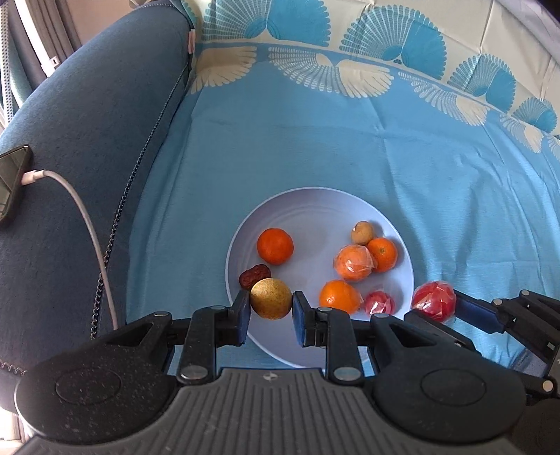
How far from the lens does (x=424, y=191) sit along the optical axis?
32.8cm

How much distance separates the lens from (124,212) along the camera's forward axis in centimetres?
25.6

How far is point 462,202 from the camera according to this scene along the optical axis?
1.055 ft

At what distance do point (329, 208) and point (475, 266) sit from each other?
0.742 ft

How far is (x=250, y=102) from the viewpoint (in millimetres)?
392

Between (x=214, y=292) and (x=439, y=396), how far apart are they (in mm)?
231

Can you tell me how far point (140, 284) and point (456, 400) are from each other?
26.6 cm

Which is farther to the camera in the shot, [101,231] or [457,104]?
[457,104]

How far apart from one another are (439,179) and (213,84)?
16.53 inches

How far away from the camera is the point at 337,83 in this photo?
43.2cm

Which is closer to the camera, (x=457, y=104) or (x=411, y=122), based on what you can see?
(x=411, y=122)

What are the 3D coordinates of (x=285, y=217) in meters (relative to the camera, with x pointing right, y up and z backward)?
(0.014, 0.018, -0.285)

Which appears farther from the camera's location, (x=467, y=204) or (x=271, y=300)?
(x=467, y=204)

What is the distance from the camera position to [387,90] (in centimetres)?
43.1

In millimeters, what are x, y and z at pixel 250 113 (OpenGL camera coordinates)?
(-34, 189, -378)

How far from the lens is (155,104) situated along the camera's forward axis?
1.025 feet

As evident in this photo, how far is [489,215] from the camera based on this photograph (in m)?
0.32
